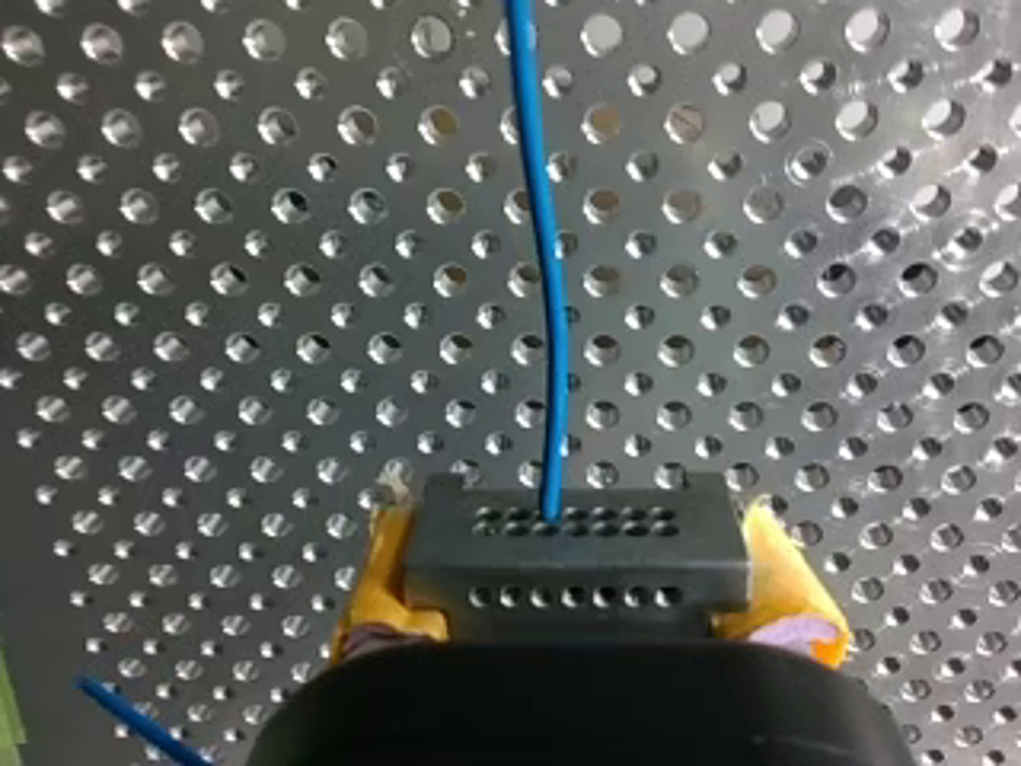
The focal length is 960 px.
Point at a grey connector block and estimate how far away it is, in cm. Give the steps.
Pixel: (617, 572)
Opposite edges: (406, 559), (744, 555)
Span in the image = √((744 - 406)² + (559 - 555)²) = 338 px
Real span ≈ 4.1 cm
Depth = focal length × real span / span in the image = 960 × 4.1 / 338 = 11.6 cm
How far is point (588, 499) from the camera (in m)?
0.125
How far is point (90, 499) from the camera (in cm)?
29.7
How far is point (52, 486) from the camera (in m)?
0.296
